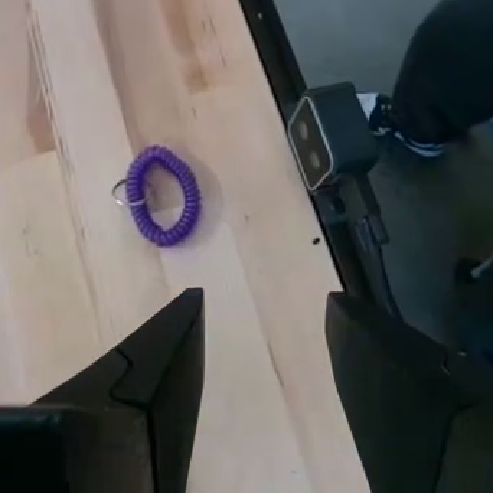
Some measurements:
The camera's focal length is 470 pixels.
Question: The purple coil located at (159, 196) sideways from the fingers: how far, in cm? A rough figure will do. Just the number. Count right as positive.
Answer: -5

